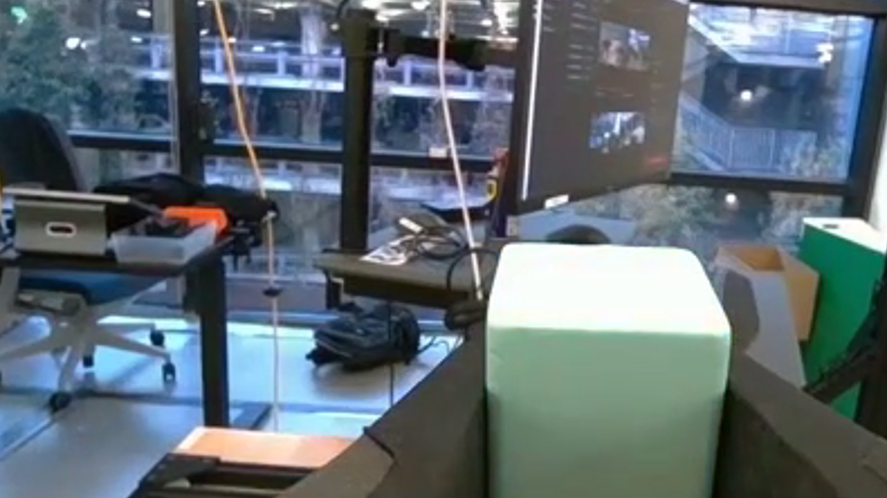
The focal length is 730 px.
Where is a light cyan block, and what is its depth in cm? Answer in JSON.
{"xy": [607, 326], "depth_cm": 8.7}
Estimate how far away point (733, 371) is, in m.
0.092
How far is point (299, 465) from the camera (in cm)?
81.5
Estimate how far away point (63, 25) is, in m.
3.319
